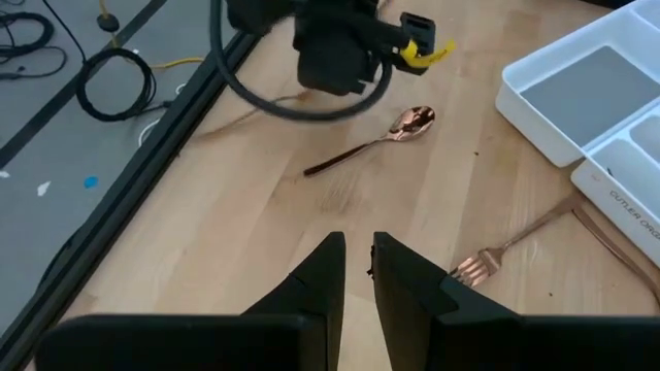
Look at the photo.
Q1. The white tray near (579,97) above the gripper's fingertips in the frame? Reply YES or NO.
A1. YES.

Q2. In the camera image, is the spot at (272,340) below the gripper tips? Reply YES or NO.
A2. YES.

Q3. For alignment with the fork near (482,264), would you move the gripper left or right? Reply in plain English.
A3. The side of the gripper that the fork near (482,264) is on is the right.

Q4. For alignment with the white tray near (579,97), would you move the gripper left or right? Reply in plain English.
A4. The side of the gripper that the white tray is on is the right.

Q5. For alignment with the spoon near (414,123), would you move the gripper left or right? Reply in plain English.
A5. The side of the gripper that the spoon is on is the right.

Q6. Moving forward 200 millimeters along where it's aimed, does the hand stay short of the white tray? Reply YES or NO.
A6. YES

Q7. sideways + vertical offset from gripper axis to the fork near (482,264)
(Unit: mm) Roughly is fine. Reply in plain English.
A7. In the gripper's own frame, pointing the fingers straight at the fork near (482,264) calls for a shift of 130 millimeters right and 118 millimeters down.

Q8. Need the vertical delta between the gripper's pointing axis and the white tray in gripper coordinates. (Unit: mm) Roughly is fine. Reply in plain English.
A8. Viewed through the wrist-mounted camera, the white tray is displaced vertically from the gripper's boresight by 22 millimeters up.

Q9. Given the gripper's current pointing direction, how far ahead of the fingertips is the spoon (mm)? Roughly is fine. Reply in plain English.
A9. Counting only the direction the gripper points, the spoon is ahead of the jaw tips by 282 millimeters.

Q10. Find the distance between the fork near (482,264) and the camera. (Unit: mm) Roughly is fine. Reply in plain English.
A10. The distance from the camera to the fork near (482,264) is 313 millimeters.

